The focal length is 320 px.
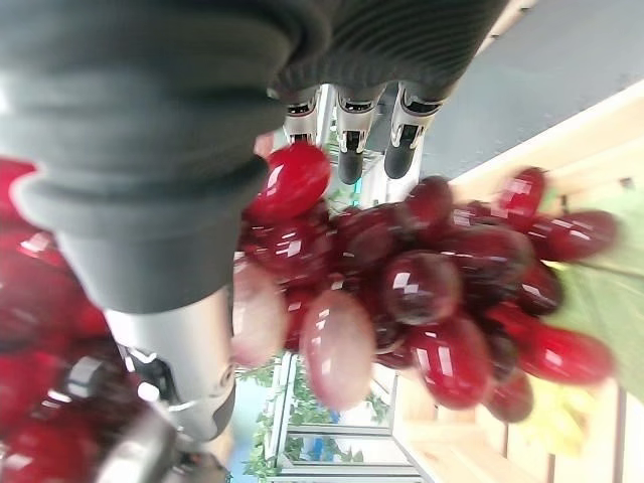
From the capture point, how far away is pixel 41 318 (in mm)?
92

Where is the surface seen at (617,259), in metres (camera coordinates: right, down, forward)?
(0.150, 0.001, 0.152)

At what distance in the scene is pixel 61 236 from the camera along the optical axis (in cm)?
4.8

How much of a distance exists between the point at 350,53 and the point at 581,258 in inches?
5.84

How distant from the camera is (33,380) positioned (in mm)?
90

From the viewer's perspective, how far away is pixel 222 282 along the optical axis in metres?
0.063

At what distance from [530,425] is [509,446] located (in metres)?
0.074

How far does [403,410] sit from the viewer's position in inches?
17.98

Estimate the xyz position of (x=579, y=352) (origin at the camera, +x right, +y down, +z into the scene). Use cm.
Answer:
(10.8, 3.8, 12.5)

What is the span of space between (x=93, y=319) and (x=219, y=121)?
9.0 cm

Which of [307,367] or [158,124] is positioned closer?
[158,124]

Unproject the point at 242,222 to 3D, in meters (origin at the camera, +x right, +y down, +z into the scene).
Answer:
(-0.023, -0.012, 0.112)

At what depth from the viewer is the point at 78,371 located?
0.320 ft

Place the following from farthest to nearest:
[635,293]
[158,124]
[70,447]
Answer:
[635,293]
[70,447]
[158,124]

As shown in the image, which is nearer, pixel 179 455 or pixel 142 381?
pixel 142 381

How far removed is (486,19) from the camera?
0.066 meters

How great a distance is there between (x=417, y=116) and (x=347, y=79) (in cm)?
6.3

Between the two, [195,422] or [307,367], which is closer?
[195,422]

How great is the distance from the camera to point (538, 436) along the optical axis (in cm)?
33.3

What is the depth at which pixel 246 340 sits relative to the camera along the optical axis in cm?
10.9

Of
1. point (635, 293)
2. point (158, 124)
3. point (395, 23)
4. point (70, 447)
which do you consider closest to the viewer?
point (158, 124)

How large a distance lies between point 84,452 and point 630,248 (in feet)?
0.811

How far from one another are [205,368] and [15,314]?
0.064 metres
